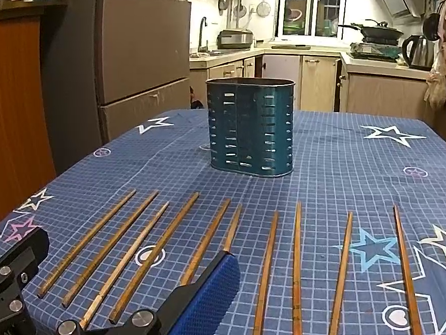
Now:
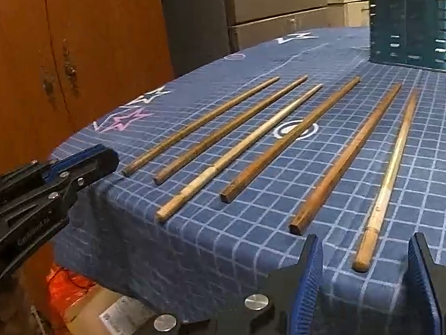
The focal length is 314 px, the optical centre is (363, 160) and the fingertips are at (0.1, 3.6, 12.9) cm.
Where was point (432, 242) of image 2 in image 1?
out of view
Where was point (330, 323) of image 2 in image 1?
out of view
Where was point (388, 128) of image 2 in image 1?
[214, 252]
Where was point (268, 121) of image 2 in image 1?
[131, 246]
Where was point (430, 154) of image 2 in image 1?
[241, 277]
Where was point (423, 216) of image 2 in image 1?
[231, 331]
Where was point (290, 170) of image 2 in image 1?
[148, 296]
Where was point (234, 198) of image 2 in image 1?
[117, 320]
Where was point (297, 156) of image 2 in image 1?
[152, 283]
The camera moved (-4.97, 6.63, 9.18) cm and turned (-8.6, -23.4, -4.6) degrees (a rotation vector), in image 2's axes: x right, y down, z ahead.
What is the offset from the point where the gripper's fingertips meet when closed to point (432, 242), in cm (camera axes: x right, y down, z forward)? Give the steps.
In image 1: out of view, so can't triangulate
Depth ≈ 13.8 cm
Right of the camera ≈ 3.2 cm
Down from the camera ≈ 3.8 cm
From the fingertips = (right, down, depth) - fingertips = (3.2, 3.8, 13.8) - (0.1, 3.6, 12.9) = (3.1, 0.2, 0.9) cm
Is that point where the fingertips would close? maybe
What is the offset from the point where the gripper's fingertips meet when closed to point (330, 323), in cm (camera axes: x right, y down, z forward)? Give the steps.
In image 1: out of view, so can't triangulate
Depth ≈ 12.9 cm
Right of the camera ≈ -1.5 cm
Down from the camera ≈ 7.4 cm
From the fingertips = (right, down, depth) - fingertips = (-1.5, 7.4, 12.9) - (0.1, 3.6, 12.9) = (-1.6, 3.8, 0.0) cm
Is that point where the fingertips would close? no
